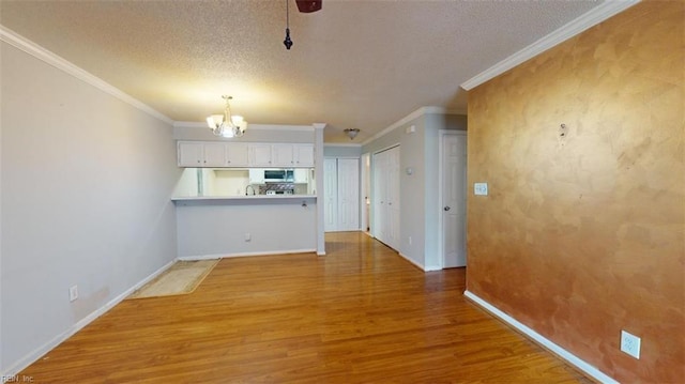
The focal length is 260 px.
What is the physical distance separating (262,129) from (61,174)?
2784mm

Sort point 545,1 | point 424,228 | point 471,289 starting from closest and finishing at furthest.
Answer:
1. point 545,1
2. point 471,289
3. point 424,228

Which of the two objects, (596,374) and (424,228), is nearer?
(596,374)

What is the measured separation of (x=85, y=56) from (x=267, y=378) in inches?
113

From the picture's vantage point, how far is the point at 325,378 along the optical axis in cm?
174

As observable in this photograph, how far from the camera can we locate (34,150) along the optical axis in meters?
1.95

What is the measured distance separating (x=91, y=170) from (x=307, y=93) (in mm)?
2281

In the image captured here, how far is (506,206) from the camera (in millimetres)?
2383

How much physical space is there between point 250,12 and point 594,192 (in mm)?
2480

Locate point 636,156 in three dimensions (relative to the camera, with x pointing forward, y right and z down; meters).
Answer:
(1.49, 1.69, -0.20)

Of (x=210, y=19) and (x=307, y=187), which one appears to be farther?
(x=307, y=187)

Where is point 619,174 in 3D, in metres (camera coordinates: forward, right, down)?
(1.57, 1.68, -0.10)

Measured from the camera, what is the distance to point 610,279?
1617 mm

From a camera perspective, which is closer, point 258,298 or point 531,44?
point 531,44

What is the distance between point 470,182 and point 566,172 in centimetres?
101

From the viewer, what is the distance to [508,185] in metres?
2.36

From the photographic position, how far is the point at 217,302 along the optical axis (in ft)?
9.41

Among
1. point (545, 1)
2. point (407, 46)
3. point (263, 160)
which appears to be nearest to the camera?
point (545, 1)

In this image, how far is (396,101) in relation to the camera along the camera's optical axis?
3.32 m

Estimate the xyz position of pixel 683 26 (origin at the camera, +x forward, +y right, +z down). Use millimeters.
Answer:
(1306, 1723, -838)

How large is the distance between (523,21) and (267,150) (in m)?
3.87

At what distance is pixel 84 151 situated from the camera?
2.41m

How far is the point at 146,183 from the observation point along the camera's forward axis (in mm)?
3445
